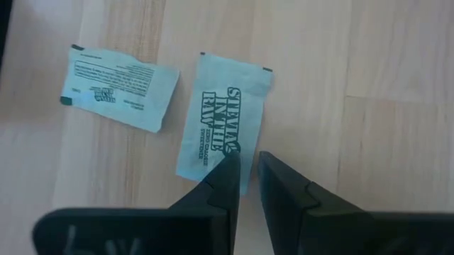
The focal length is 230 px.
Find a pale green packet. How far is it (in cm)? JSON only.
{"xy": [118, 87], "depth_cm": 11.2}
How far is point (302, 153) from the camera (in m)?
0.104
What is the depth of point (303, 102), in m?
0.105
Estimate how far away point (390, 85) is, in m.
0.102
